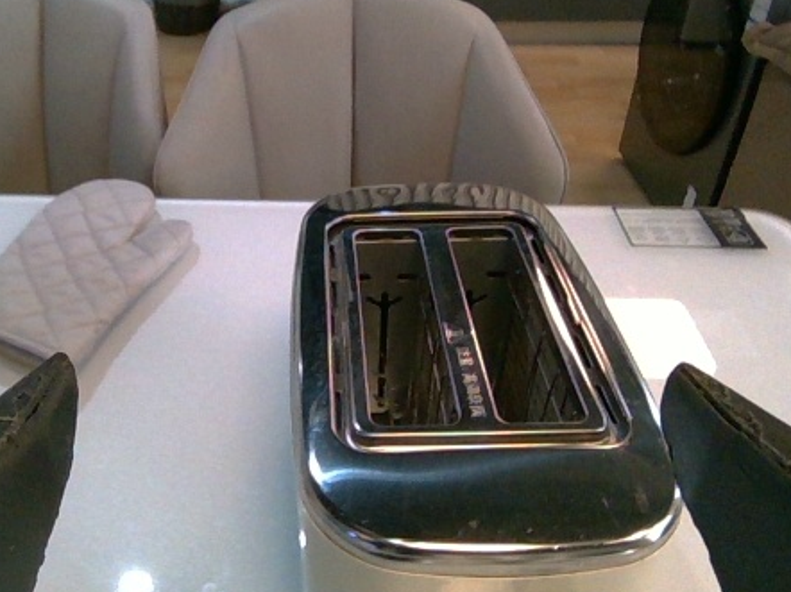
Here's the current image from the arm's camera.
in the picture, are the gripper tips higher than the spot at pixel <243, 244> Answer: No
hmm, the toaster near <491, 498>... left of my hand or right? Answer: Right
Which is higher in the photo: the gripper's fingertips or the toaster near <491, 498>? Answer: The gripper's fingertips
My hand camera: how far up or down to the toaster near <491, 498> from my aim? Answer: Down: 14.8 cm
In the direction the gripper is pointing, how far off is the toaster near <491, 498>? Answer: Roughly 10.0 cm
